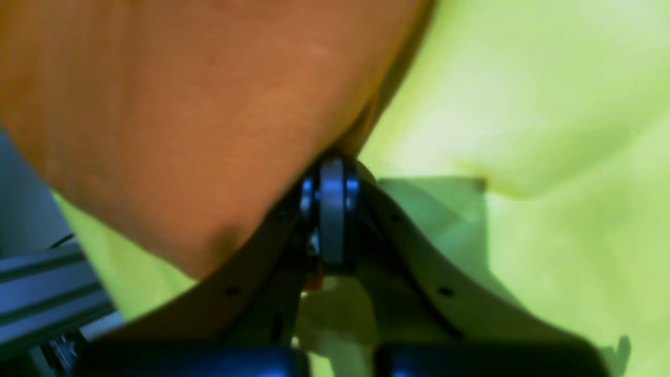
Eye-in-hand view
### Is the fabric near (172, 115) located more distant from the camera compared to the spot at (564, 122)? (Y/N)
Y

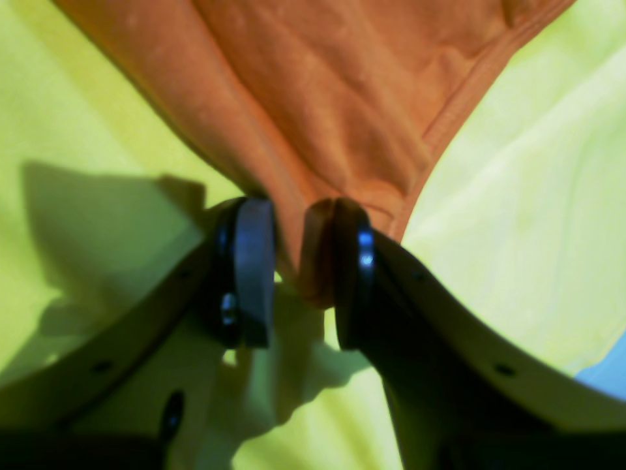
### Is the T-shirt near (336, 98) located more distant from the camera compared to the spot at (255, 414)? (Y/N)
N

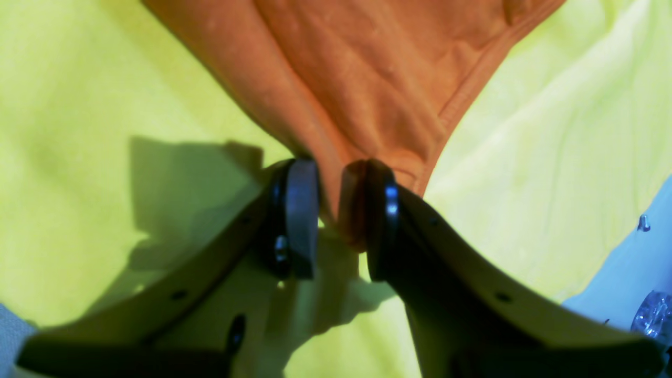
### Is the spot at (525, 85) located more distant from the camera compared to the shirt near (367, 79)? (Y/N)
Y

